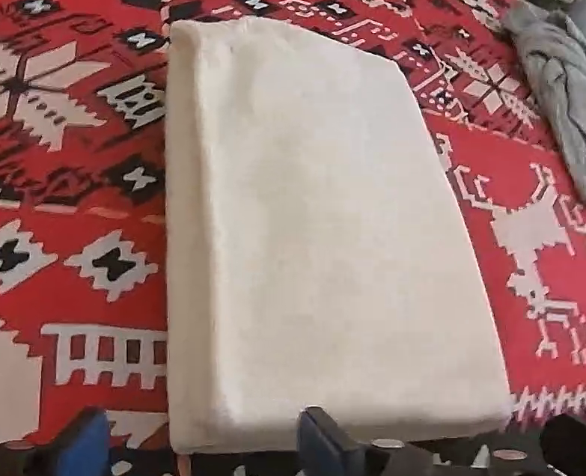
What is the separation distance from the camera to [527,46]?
49.2 cm

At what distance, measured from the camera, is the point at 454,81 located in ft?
1.407

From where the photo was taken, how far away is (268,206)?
218mm

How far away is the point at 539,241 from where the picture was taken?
360 mm

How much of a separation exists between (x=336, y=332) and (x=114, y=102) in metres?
0.164

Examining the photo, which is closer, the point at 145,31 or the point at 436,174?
the point at 436,174

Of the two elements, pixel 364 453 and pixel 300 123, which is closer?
pixel 364 453

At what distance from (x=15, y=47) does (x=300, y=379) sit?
231mm

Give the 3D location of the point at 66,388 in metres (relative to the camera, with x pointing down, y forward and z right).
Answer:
(0.055, 0.186, -0.082)

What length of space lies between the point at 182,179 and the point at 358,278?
3.22 inches

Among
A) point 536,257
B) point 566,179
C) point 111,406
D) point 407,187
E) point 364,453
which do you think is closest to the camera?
point 364,453

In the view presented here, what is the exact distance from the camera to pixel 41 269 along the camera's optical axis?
0.207 m

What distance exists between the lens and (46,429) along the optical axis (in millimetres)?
175

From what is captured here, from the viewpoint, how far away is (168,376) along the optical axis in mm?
195

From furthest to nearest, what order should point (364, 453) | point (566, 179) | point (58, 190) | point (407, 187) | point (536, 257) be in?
point (566, 179), point (536, 257), point (407, 187), point (58, 190), point (364, 453)

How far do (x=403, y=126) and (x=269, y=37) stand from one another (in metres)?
0.082

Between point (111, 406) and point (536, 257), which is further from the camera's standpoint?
point (536, 257)

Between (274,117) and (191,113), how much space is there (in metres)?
0.037

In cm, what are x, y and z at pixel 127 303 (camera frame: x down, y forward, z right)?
(2.6, 21.5, -6.6)

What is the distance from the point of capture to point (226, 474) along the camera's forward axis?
0.640 feet

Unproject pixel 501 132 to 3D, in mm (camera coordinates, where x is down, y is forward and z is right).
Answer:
(-85, 416, 167)

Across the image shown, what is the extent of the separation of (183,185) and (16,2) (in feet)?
0.597

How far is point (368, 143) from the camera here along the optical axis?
0.865 ft
